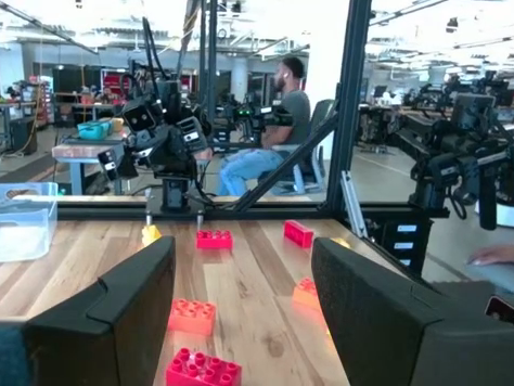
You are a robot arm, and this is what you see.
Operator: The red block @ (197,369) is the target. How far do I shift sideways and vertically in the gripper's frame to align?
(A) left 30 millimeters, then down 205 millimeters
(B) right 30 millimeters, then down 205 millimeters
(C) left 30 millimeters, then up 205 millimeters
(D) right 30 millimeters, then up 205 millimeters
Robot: (A) left 30 millimeters, then down 205 millimeters
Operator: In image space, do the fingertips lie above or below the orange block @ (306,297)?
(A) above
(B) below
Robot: (A) above
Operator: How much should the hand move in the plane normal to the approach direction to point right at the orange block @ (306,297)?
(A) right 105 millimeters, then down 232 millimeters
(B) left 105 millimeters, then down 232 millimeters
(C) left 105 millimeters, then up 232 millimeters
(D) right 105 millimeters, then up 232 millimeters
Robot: (A) right 105 millimeters, then down 232 millimeters
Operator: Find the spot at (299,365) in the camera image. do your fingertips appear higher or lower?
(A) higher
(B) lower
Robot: (A) higher
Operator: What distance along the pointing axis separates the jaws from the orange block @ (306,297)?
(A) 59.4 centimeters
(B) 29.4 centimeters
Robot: (B) 29.4 centimeters
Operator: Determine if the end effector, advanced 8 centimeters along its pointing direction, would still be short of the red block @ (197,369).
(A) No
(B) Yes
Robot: (B) Yes
